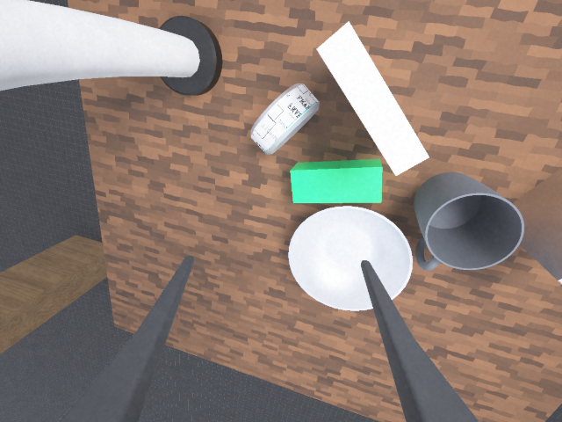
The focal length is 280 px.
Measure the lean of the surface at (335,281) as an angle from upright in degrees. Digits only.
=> 49
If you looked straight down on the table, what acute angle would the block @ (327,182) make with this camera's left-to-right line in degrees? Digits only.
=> 6
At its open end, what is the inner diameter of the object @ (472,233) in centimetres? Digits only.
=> 8.0
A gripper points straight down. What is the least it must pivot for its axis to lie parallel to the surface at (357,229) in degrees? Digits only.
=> 88
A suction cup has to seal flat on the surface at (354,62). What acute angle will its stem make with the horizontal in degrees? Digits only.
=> 90
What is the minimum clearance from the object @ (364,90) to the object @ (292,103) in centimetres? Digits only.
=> 3.1
